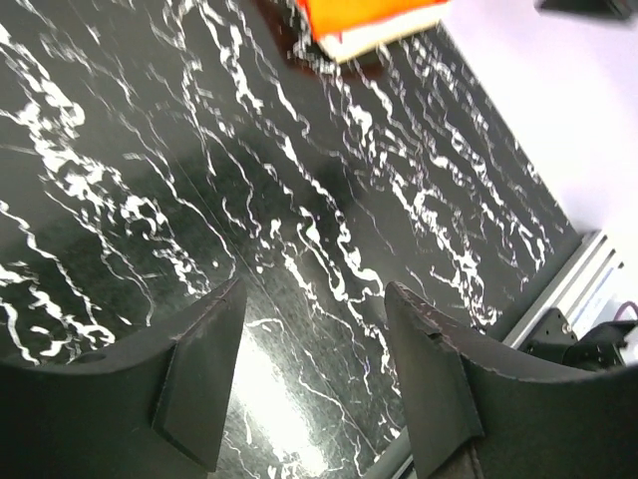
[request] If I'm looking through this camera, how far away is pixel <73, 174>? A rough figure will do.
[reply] 0.38 m
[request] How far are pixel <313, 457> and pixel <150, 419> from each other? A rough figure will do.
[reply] 0.40 m
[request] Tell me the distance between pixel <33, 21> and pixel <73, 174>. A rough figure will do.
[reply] 0.17 m
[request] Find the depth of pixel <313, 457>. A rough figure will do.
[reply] 0.42 m
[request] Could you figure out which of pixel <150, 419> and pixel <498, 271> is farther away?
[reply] pixel <498, 271>
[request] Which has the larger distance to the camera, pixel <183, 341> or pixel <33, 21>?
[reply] pixel <33, 21>
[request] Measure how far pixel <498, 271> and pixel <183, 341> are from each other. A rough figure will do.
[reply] 0.58 m
